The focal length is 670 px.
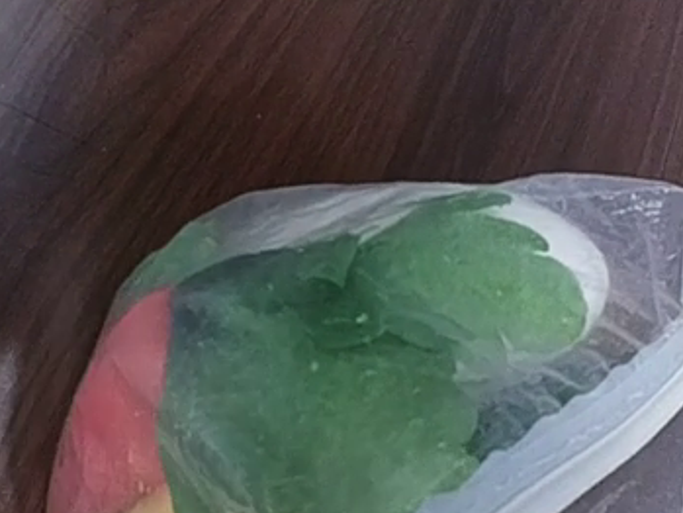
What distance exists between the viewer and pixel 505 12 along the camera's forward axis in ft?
1.247

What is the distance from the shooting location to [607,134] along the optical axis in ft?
1.399

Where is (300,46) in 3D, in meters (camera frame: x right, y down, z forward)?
(-0.020, -0.104, 0.318)

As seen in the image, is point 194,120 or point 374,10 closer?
point 194,120

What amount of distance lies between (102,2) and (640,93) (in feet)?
1.207

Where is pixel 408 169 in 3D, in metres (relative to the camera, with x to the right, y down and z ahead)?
(0.035, -0.046, 0.351)

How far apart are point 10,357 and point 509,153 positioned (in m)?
0.292

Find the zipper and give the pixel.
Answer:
(558, 459)

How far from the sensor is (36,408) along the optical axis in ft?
0.873

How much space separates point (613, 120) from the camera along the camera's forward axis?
429 mm

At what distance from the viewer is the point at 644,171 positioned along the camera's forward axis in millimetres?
449

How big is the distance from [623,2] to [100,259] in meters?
0.395

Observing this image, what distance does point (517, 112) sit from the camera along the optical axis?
1.268 feet

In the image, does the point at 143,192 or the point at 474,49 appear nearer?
the point at 143,192

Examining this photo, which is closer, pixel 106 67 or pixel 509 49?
pixel 106 67

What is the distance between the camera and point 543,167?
1.306 ft

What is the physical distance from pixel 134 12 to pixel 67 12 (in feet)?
0.100

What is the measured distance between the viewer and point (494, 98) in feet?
1.238
